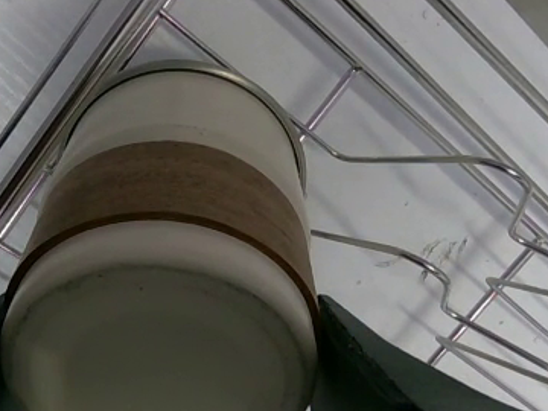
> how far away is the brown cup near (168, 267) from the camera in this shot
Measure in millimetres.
100 mm
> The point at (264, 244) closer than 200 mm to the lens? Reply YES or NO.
YES
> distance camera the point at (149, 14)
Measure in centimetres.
20.2 cm
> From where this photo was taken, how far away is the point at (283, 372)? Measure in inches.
4.6 in
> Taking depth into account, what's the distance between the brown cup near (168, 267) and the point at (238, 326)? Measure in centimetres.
1.8 cm
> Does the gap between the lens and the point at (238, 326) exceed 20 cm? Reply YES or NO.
NO
